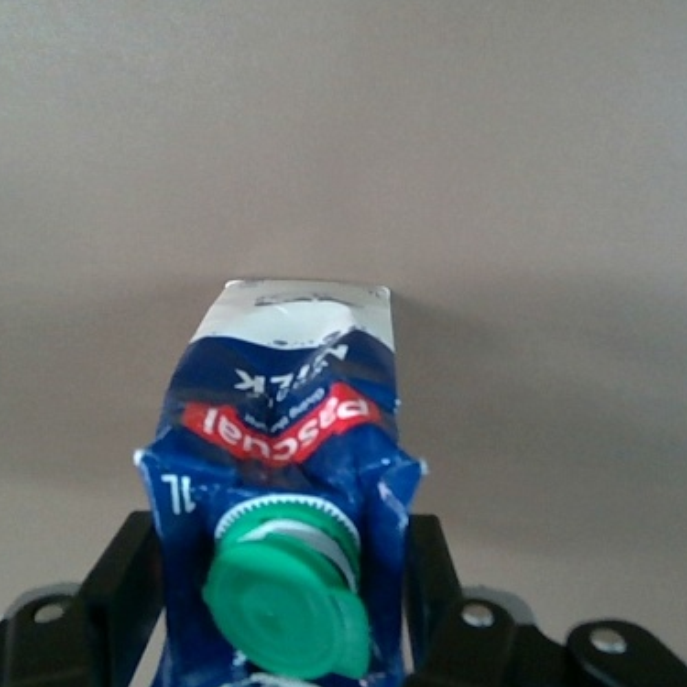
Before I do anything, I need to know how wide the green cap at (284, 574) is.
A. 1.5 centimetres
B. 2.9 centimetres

B

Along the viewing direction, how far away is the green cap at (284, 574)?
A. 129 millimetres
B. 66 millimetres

A

